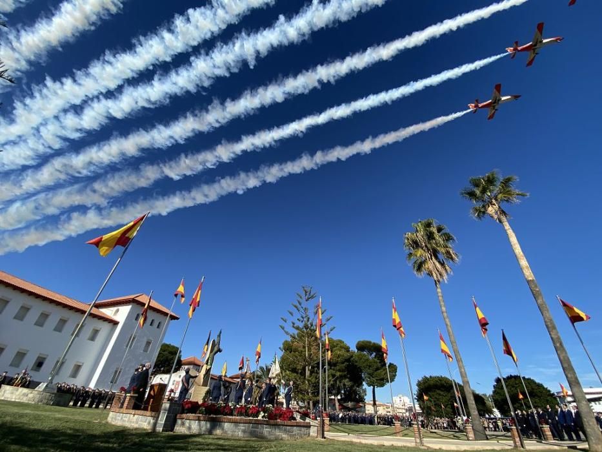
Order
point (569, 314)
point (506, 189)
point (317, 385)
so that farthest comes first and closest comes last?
point (317, 385) > point (506, 189) > point (569, 314)

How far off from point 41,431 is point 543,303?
21.5 m

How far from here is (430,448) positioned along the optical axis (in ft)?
41.5

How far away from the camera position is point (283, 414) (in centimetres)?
1323

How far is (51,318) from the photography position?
31.4 metres

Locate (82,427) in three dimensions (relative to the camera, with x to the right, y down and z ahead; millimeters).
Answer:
(-6461, 5937, 8547)

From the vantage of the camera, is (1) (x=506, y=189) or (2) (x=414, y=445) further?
(1) (x=506, y=189)

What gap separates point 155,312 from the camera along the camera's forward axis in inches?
1609

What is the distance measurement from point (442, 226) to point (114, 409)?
84.9 ft

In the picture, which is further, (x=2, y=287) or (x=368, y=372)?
(x=368, y=372)

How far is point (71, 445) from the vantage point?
5891 mm

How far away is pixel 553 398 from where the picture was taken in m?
42.6

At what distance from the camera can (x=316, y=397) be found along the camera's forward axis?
35.0m

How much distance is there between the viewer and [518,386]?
4441cm

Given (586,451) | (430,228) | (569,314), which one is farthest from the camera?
(430,228)

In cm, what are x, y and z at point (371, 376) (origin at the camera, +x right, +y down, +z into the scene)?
(1351, 2893, 5556)

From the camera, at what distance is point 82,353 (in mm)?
33594

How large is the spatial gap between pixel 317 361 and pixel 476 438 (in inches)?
840

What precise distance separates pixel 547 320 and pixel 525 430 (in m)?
14.4

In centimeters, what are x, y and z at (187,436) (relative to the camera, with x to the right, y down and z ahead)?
(-369, 683, 941)

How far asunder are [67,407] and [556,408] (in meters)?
42.9

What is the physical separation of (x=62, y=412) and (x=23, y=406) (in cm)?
133
